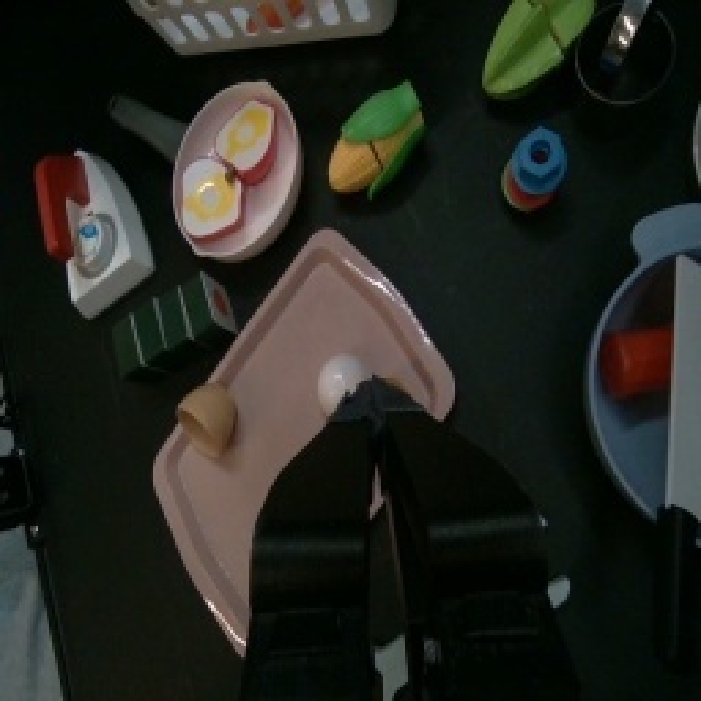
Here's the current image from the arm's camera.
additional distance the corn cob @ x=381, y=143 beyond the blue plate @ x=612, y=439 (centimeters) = 5.8
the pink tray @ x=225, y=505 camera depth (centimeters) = 34.0
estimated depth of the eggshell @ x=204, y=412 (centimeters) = 31.8
